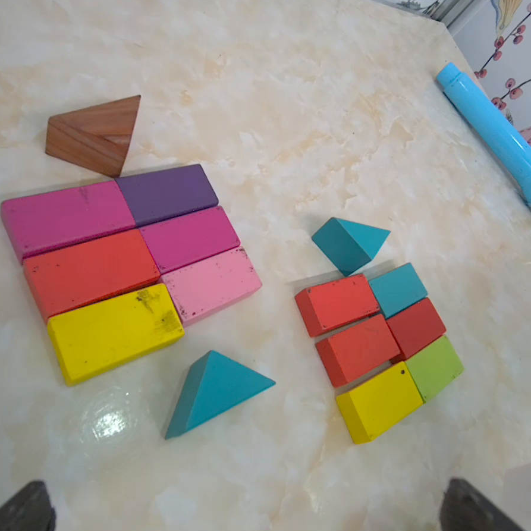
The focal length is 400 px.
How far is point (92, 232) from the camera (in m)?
0.211
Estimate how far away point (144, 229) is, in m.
0.227
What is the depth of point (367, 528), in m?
0.238
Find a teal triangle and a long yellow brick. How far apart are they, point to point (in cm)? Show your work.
Teal triangle: at (214, 389), depth: about 19.4 cm
Long yellow brick: at (113, 333), depth: about 19.6 cm
Gap across the image: about 5.6 cm
Depth gap = 19.6 - 19.4 = 0.2 cm
Distance = sqrt(gap across the image^2 + depth gap^2) = sqrt(5.6^2 + 0.2^2) = 5.6 cm
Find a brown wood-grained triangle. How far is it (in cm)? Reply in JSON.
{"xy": [96, 137], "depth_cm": 22.0}
